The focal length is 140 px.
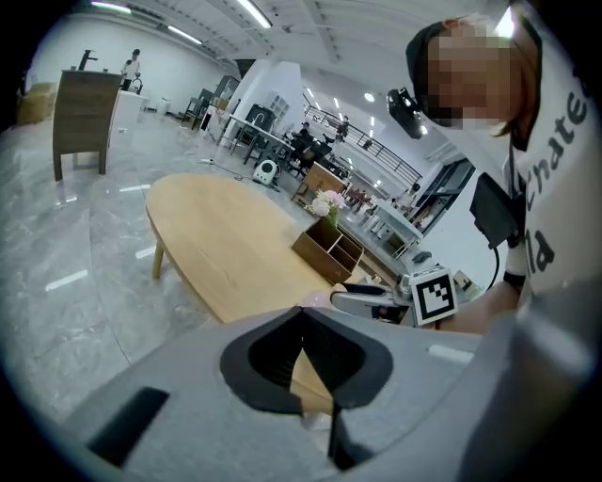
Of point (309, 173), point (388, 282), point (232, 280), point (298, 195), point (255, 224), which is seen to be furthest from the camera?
point (298, 195)

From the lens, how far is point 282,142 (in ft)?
7.389

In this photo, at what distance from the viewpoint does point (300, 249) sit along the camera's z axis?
17.26 inches

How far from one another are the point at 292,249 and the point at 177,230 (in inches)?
12.39

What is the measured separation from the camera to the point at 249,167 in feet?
8.765

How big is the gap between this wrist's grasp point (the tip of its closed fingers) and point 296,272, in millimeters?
275

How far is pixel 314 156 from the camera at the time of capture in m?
3.040

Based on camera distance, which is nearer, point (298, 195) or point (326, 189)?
point (326, 189)

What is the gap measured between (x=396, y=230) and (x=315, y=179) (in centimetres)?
226.4

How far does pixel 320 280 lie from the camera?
16.22 inches

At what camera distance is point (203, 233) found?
288 mm

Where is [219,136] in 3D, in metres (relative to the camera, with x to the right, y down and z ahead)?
(-2.071, -2.500, 2.830)

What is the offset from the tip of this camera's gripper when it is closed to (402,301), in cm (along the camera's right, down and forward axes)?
(13.8, 4.2, 6.1)

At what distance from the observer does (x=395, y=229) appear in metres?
2.958

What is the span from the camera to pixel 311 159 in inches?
120.70

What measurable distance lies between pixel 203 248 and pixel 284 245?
23.6 cm

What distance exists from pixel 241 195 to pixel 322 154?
3.176 metres

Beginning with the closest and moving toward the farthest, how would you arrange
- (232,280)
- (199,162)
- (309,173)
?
1. (232,280)
2. (199,162)
3. (309,173)

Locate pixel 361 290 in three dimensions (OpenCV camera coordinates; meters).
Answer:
(0.111, 0.101, 0.243)

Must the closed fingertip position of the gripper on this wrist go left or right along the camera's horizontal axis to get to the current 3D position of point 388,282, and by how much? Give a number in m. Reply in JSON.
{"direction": "right", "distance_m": 1.268}

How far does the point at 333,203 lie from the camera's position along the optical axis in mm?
474

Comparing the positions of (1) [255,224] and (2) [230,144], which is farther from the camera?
(2) [230,144]

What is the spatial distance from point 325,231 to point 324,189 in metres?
1.848

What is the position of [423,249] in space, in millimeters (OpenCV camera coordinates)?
(2962, 306, 2835)

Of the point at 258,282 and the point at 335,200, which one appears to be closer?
the point at 258,282

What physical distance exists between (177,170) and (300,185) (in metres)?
1.771

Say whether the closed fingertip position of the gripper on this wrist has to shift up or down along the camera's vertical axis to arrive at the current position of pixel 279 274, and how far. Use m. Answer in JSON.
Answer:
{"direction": "down", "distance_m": 0.040}
